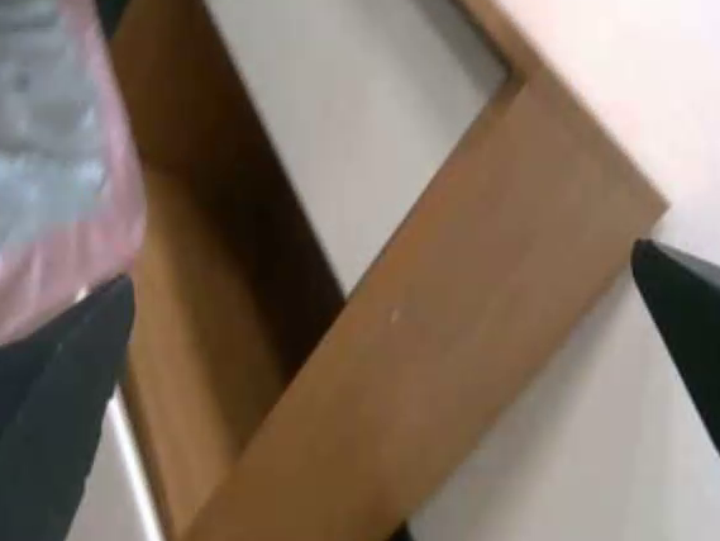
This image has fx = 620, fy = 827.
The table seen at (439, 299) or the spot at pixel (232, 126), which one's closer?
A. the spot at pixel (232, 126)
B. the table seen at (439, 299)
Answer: B. the table seen at (439, 299)
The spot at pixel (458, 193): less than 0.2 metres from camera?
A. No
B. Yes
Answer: A. No
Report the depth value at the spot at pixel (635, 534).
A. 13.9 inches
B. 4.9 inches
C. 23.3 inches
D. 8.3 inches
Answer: C. 23.3 inches
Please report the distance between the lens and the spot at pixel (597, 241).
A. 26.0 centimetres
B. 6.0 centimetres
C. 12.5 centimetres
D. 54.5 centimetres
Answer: D. 54.5 centimetres
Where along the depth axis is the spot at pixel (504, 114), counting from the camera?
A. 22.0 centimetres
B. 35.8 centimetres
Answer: B. 35.8 centimetres
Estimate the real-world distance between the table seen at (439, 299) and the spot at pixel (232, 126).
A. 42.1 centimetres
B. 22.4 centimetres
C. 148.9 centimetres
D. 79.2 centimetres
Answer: A. 42.1 centimetres
